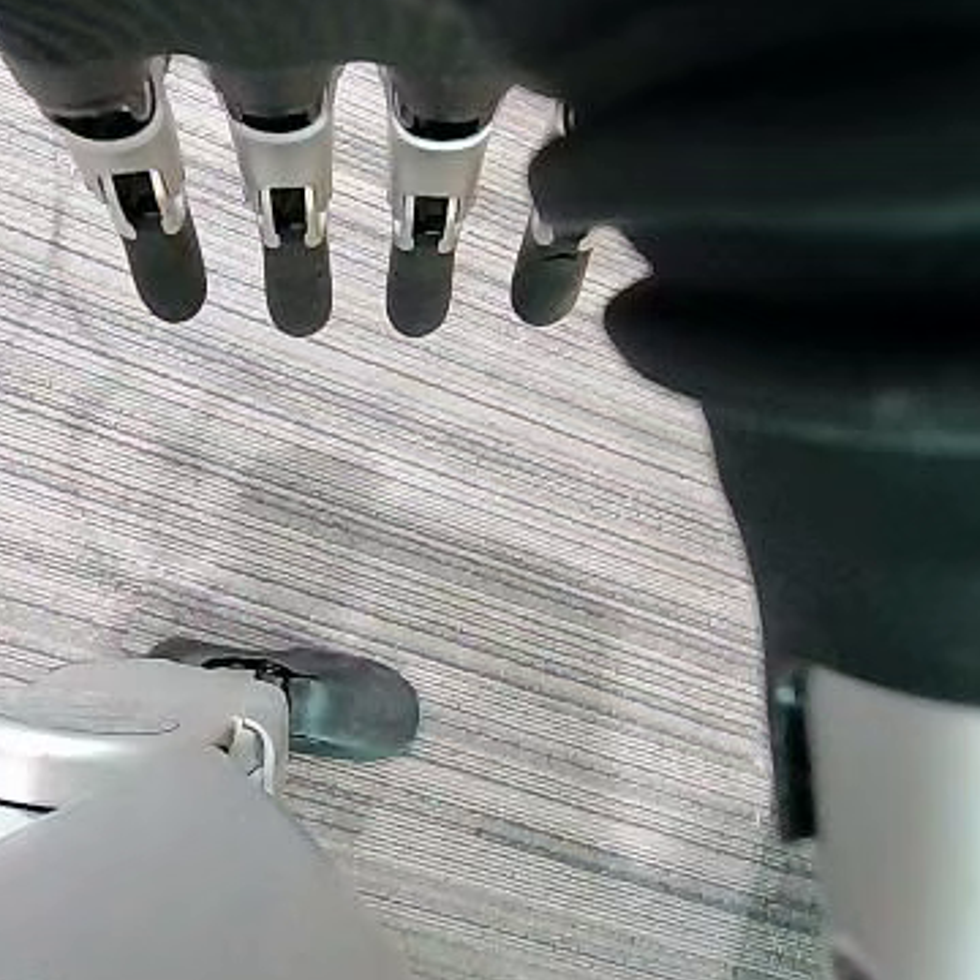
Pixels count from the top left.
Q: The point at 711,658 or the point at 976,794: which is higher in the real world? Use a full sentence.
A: The one that's higher is the point at 976,794.
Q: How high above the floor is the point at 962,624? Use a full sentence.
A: Measured up from the floor, the point at 962,624 is at 0.51 m.
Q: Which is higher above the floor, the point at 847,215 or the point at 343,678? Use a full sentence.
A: The one that's higher is the point at 847,215.
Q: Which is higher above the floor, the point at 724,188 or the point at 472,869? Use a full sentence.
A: Of the point at 724,188 and the point at 472,869, the point at 724,188 is higher.
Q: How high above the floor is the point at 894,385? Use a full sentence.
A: The point at 894,385 is 0.51 m above the floor.
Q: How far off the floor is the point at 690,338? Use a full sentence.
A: Relative to the floor, the height of the point at 690,338 is 0.50 m.
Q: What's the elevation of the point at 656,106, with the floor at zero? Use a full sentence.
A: Measured up from the floor, the point at 656,106 is at 0.50 m.
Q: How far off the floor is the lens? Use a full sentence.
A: The lens's height over the floor is 0.55 m.
